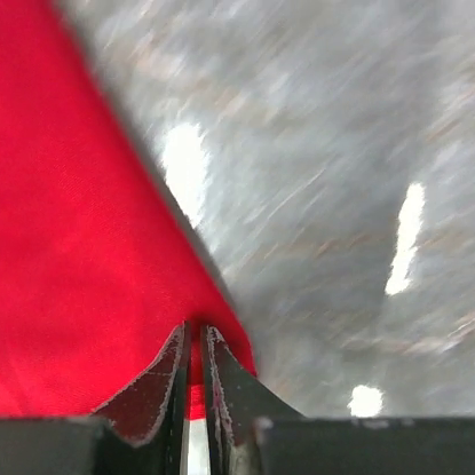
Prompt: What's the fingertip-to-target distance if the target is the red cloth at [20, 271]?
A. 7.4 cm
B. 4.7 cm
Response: A.

